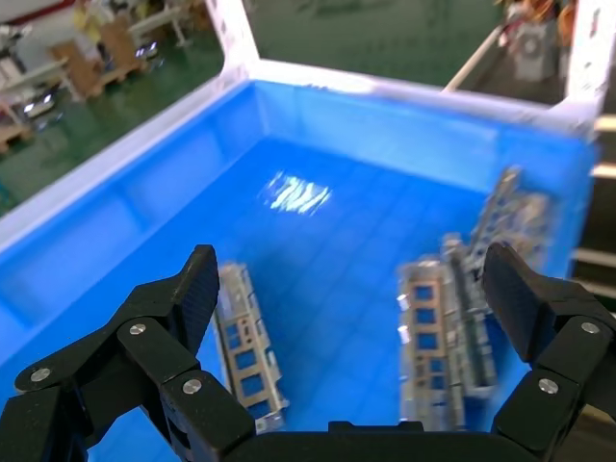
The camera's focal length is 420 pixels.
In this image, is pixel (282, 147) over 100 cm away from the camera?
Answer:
no
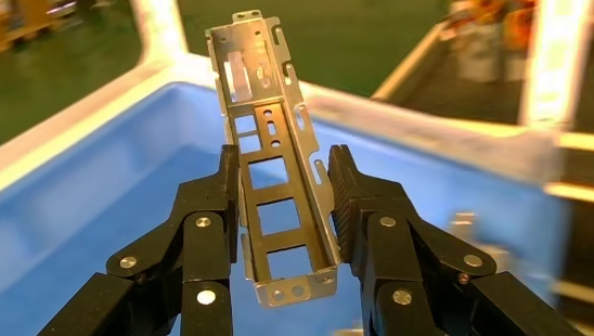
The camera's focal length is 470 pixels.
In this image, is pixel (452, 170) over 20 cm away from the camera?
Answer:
yes
